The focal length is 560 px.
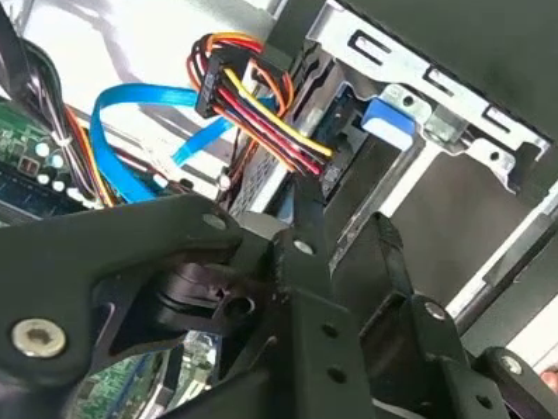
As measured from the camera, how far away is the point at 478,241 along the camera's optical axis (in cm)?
23.5

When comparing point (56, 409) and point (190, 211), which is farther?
point (190, 211)

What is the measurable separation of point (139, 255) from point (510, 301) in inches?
5.77

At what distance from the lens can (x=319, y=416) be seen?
0.071m

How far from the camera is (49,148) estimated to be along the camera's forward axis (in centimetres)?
33.4

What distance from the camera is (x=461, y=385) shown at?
9.3cm

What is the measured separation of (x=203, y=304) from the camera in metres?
0.118

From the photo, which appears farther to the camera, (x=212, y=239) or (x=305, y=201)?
(x=305, y=201)

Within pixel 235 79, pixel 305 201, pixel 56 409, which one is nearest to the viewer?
pixel 56 409

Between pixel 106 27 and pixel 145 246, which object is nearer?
pixel 145 246

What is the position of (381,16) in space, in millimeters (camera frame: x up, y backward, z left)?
(51, -152, -27)

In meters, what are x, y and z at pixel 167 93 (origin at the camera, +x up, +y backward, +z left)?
(0.043, -0.216, 0.042)

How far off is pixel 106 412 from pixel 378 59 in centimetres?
38.2

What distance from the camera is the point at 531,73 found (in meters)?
0.157

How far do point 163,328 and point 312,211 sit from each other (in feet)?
0.169

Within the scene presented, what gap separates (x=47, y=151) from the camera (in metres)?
0.329

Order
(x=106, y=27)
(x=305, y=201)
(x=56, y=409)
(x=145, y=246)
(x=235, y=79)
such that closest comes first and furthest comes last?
(x=56, y=409) → (x=145, y=246) → (x=305, y=201) → (x=235, y=79) → (x=106, y=27)

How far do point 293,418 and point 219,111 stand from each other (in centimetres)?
13.6

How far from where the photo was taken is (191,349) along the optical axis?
15.98 inches

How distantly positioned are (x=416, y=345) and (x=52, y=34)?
0.958 feet

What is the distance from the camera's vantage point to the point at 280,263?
0.377 ft

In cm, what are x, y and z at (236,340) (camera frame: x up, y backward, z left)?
(-2.8, -11.7, 0.9)
